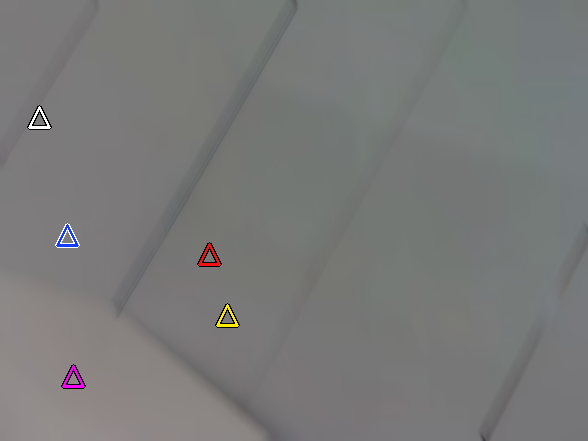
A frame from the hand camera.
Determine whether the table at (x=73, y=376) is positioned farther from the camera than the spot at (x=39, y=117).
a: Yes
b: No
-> b
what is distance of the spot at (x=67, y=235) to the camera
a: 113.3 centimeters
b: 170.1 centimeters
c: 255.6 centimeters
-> a
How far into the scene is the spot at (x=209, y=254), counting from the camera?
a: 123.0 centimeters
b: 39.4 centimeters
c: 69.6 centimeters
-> a
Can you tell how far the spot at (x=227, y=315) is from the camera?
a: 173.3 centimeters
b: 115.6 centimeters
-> b
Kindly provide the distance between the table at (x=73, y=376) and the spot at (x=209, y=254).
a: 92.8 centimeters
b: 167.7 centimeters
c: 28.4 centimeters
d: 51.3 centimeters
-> d
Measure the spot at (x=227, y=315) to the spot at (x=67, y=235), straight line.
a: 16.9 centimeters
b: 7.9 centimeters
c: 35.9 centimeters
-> c
